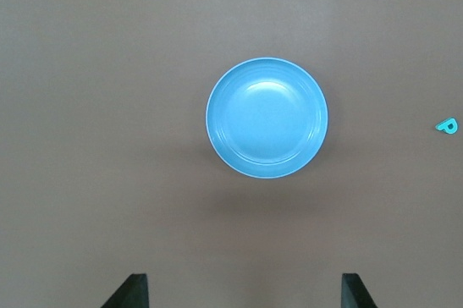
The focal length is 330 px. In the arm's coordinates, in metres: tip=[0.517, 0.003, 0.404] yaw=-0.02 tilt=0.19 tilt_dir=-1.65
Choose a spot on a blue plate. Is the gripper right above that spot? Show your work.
Blue plate: pixel (266, 118)
Spot straight below the gripper: (263, 127)
Error right in the picture ≈ 0.006 m
Error up in the picture ≈ 0.016 m
Picture right, in the arm's axes = (cos(yaw), sin(yaw)) = (cos(-0.02), sin(-0.02)) = (1.000, -0.020)
Picture up, in the arm's axes = (-sin(yaw), cos(yaw)) = (0.020, 1.000)
Move = error right · picture right + error up · picture up = 0.006 · (1.000, -0.020) + 0.016 · (0.020, 1.000) = (0.006, 0.016) m
New position = tip + move = (0.517, 0.003) + (0.006, 0.016) = (0.523, 0.019) m
Distance to move = √(0.006² + 0.016²) = 0.017 m
Lined up (within 0.02 m)? 0.017 < 0.02, so yes
